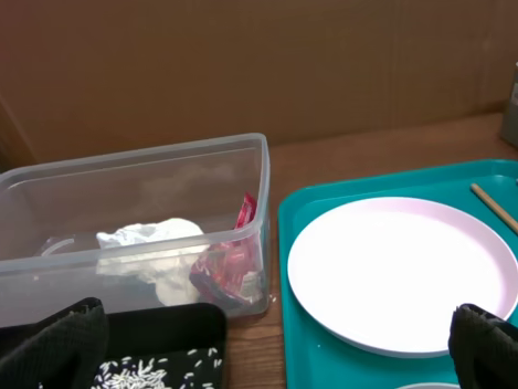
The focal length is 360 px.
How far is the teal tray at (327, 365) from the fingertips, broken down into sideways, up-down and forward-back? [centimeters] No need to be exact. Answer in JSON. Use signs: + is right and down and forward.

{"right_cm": 3, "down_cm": 15, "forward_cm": 10}

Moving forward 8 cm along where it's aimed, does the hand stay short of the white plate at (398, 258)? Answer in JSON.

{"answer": true}

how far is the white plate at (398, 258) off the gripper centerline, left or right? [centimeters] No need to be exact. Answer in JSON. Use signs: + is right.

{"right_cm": 11}

